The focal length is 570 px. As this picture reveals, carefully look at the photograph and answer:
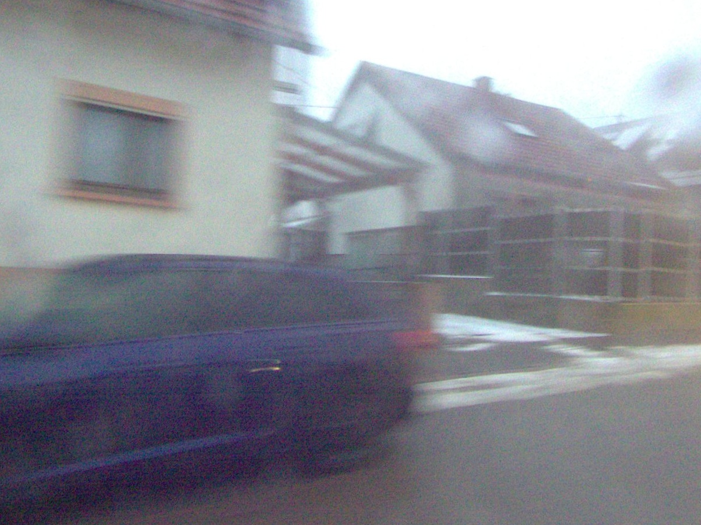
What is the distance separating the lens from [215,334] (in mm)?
3457

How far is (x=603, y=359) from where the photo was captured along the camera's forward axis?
29.1 feet

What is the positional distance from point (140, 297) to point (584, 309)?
10.9 m

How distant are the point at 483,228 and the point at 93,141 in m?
9.91

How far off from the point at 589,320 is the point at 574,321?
266 millimetres

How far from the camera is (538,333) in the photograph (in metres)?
10.8

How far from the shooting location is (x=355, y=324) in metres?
4.02

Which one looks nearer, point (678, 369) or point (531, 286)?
point (678, 369)

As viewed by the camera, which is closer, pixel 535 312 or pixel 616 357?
pixel 616 357

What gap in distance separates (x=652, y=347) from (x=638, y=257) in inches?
127

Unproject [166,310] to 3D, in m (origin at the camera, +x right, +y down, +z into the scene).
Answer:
(-1.06, 0.26, 3.19)

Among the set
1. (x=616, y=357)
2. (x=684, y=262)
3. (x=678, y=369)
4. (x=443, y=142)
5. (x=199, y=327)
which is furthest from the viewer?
(x=443, y=142)

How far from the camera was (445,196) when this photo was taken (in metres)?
17.2

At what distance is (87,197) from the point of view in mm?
6927

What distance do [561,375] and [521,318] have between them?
5637 millimetres

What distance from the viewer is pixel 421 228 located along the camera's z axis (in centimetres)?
1678

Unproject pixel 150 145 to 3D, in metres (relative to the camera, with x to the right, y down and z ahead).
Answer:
(-2.80, -1.56, 7.71)

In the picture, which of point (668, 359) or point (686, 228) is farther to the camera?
point (686, 228)

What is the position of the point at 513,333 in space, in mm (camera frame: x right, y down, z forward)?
(2822, 1195, 10547)

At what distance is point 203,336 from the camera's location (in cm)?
340

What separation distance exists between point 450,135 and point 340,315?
14410 mm

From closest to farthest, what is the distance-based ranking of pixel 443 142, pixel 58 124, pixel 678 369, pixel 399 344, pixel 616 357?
pixel 399 344
pixel 58 124
pixel 678 369
pixel 616 357
pixel 443 142

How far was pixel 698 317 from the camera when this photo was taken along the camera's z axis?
13860mm
